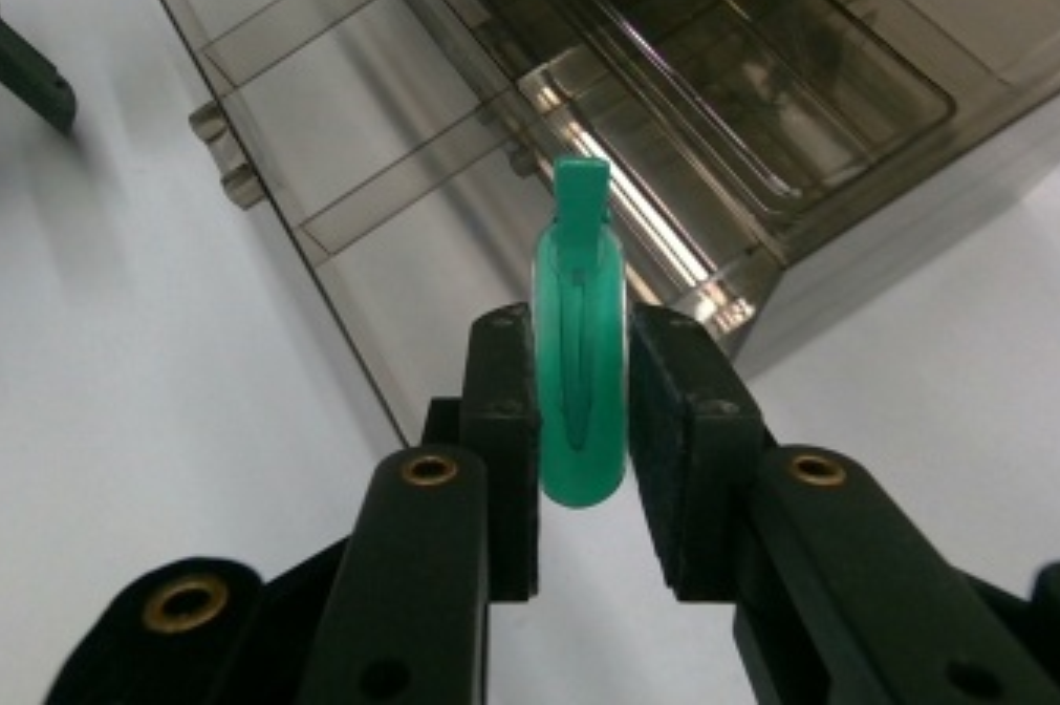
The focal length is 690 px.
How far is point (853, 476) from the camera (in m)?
0.07
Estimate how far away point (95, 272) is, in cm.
27.5
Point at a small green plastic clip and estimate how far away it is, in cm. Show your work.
Position in the image: (580, 363)
Opposite edges: (575, 158), (583, 507)
Span in pixels = √((583 − 575)² + (507 − 158)²) = 349 px
Real span ≈ 4.8 cm
Depth = focal length × real span ÷ span in pixels = 690 × 4.8 ÷ 349 = 9.5 cm
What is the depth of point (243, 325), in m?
0.26
